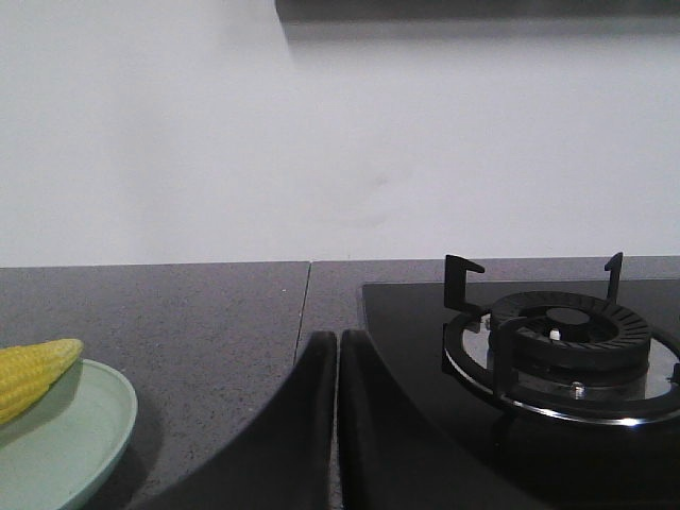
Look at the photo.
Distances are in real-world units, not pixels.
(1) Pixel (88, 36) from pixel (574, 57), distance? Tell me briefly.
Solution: I'd say 534 millimeters.
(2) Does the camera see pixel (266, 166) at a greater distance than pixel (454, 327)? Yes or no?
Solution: yes
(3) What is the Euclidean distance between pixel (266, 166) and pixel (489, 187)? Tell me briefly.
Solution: About 268 millimeters apart.
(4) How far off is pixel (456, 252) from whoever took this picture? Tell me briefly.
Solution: Close to 658 millimeters.
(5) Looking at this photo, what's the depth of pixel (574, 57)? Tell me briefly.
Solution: Somewhere near 593 millimeters.
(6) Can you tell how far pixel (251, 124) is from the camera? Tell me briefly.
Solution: Roughly 609 millimeters from the viewpoint.
